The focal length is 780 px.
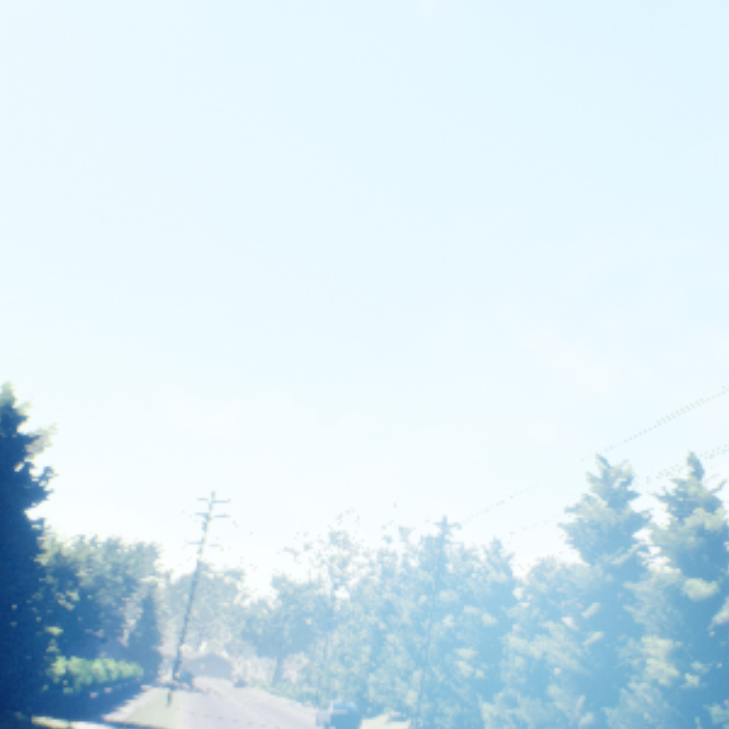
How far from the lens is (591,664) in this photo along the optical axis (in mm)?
25342

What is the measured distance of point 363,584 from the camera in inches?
2728

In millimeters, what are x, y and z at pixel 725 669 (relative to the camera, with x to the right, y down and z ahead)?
(10724, 9082, 20998)

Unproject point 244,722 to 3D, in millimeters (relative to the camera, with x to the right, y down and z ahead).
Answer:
(-6022, 18094, 36849)

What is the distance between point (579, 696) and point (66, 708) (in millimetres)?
18421

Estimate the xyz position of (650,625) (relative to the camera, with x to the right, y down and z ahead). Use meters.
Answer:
(8.63, 7.94, 21.77)

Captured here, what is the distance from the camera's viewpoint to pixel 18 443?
25.1m

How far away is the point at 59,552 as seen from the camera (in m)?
30.4

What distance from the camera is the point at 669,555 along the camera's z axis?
73.0 ft

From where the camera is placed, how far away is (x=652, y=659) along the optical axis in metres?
20.3

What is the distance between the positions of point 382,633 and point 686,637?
1506 inches

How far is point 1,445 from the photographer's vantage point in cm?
2557

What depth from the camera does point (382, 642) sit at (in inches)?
2241

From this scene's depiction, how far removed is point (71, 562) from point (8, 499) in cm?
647

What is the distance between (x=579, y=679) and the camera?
25223mm
